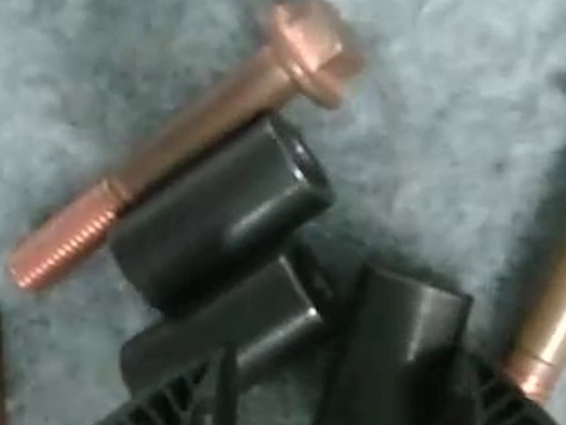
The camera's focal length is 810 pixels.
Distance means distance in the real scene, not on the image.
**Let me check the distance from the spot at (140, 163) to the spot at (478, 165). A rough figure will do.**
about 6 centimeters

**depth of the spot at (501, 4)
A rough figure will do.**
about 13 centimeters

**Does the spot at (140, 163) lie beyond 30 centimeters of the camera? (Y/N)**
N

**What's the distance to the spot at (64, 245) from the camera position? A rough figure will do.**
about 14 centimeters

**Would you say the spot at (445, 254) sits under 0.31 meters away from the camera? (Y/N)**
Y

